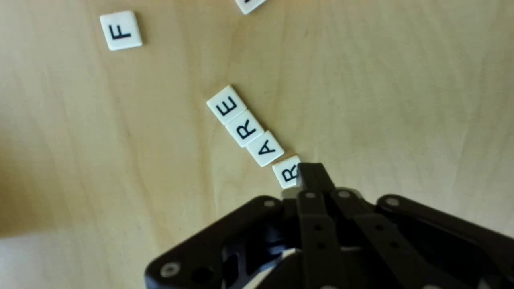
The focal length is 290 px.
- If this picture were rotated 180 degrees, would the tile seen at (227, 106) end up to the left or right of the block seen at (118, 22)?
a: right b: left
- b
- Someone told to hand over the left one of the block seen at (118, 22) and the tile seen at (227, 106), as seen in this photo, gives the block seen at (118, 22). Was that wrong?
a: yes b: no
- b
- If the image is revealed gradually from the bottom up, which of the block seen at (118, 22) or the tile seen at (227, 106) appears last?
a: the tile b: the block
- b
